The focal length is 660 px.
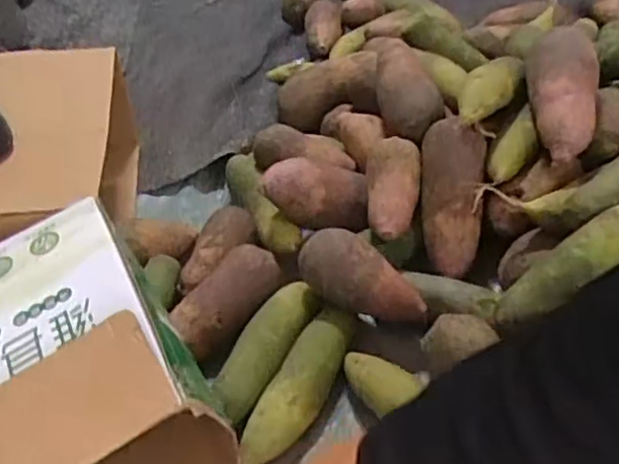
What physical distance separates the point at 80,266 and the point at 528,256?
46.1 centimetres

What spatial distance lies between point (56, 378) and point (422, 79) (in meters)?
0.565

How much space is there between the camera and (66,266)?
54.4 centimetres

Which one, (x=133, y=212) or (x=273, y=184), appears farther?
(x=133, y=212)

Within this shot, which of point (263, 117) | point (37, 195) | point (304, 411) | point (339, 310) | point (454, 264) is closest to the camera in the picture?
point (304, 411)

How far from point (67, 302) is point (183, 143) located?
0.538 m

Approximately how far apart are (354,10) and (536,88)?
0.525 meters

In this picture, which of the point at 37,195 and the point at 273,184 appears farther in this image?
the point at 37,195

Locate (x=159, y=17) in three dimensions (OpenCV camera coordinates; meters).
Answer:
(-0.322, -0.459, 1.410)

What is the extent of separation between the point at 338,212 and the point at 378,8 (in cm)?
59.6

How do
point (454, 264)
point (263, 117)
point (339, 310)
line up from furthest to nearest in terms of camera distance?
point (263, 117), point (454, 264), point (339, 310)

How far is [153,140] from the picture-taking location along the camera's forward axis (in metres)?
1.041

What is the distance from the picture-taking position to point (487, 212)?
2.677 feet

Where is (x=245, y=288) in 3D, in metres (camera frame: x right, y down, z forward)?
(-0.069, 0.061, 0.713)

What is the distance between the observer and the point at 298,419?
623 millimetres

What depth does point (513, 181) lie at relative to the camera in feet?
2.511

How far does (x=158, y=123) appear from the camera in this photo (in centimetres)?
107.5

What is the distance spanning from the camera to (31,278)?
1.787ft

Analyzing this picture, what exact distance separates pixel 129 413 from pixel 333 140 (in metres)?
0.551

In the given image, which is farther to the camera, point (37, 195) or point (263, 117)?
point (263, 117)

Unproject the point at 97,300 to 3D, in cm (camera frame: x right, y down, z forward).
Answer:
(-16.5, 5.3, 50.6)

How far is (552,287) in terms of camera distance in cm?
64.8

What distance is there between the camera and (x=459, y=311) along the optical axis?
0.700 metres
